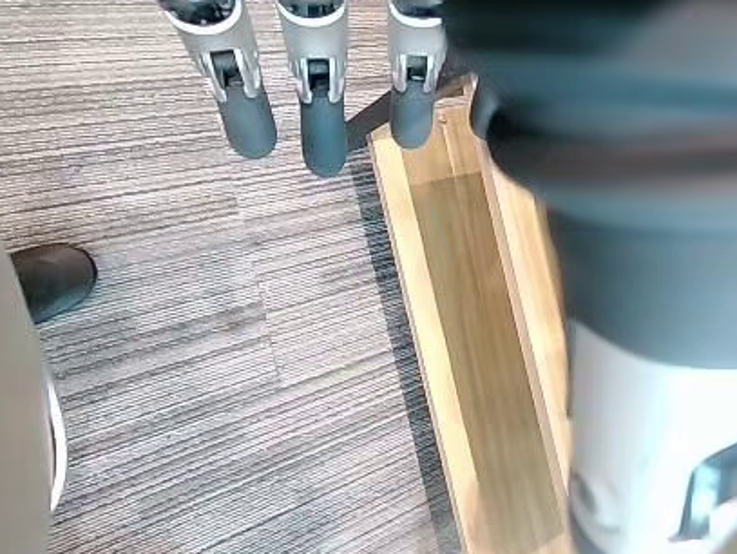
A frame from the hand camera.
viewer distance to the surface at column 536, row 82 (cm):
5.2
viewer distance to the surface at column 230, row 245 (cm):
55.6
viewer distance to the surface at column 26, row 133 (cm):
47.3
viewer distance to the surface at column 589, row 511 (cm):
7.5
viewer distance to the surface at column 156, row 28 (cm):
51.9
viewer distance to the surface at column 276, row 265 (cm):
57.8
